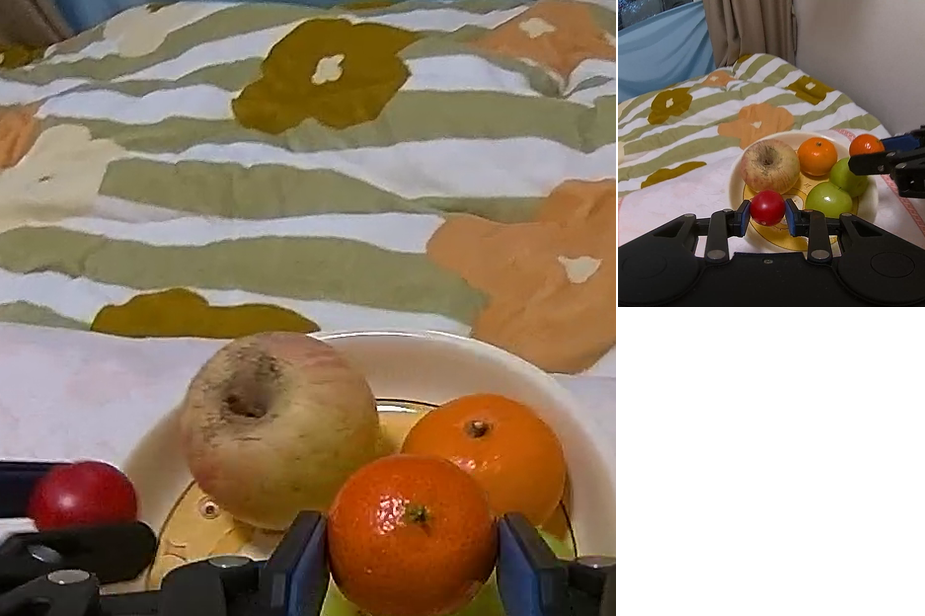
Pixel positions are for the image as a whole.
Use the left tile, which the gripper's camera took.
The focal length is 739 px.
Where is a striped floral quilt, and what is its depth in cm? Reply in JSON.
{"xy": [396, 162], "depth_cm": 78.0}
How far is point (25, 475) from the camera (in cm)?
19.8
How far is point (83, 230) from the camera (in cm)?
81.4
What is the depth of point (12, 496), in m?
0.20
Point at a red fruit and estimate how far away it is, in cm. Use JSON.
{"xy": [81, 495], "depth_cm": 19.5}
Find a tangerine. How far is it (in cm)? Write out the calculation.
Location: (411, 537)
Endpoints: (328, 538), (495, 538)
Size in the image = 495 - 328 = 167 px
True size ≈ 3.1 cm
Distance = focal length * true size / size in the image = 739 * 3.1 / 167 = 13.7 cm
